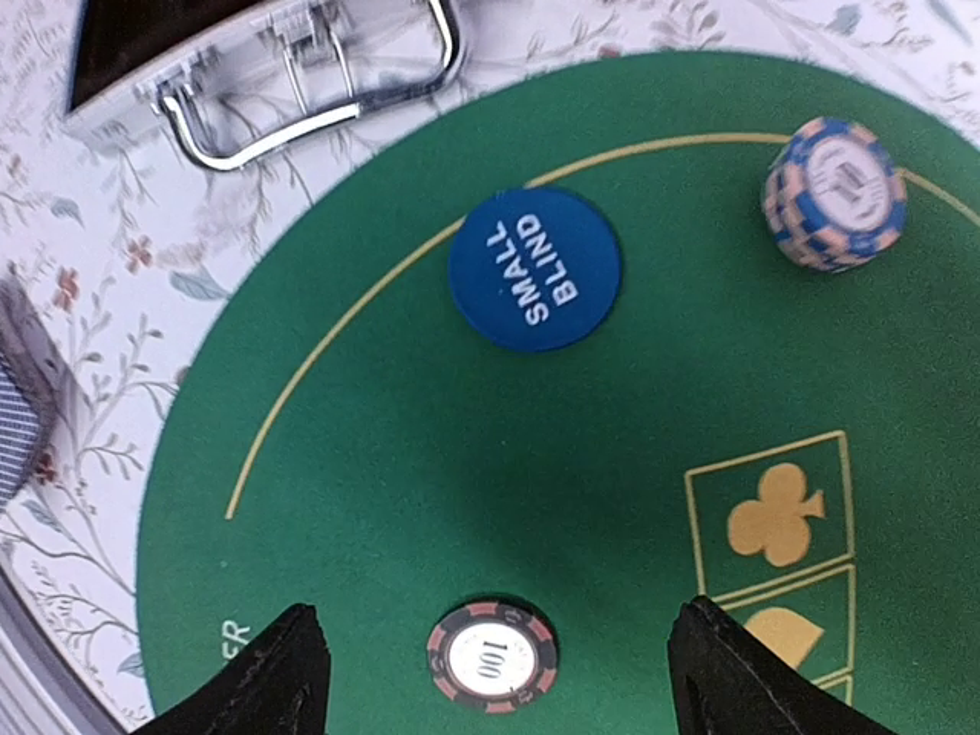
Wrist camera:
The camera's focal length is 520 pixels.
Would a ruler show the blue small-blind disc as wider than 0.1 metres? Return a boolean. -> False
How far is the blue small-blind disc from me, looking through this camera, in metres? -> Maybe 0.145 metres.
